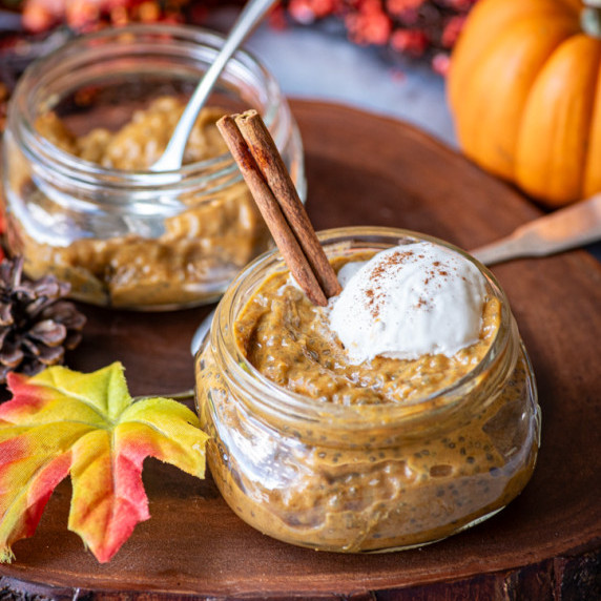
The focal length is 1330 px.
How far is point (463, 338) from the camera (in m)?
0.375
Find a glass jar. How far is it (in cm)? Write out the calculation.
Pixel: (366, 442)
Endpoints: (202, 420), (536, 452)
Size in the image = √((536 - 202)² + (452 - 420)²) = 336 px
Physical size ≈ 9.3 cm
Distance = focal length × physical size / size in the image = 1330 × 9.3 / 336 = 36.8 cm
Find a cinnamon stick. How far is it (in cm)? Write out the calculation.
Pixel: (280, 203)
Endpoints: (235, 115), (326, 304)
Size in the image = √((326 - 235)² + (304 - 115)²) = 210 px
Physical size ≈ 6.3 cm
Distance = focal length × physical size / size in the image = 1330 × 6.3 / 210 = 39.9 cm
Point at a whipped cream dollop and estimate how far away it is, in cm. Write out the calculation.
Pixel: (408, 303)
Endpoints: (330, 317), (485, 290)
Size in the image = √((485 - 330)² + (317 - 290)²) = 157 px
Physical size ≈ 4.5 cm
Distance = focal length × physical size / size in the image = 1330 × 4.5 / 157 = 38.1 cm
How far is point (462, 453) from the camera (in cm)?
36.7
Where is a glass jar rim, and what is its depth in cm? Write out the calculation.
Pixel: (328, 409)
Endpoints: (202, 346), (508, 343)
Size in the image = √((508 - 202)² + (346 - 343)²) = 306 px
Physical size ≈ 8.5 cm
Distance = focal length × physical size / size in the image = 1330 × 8.5 / 306 = 36.9 cm
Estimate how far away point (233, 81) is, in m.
0.527
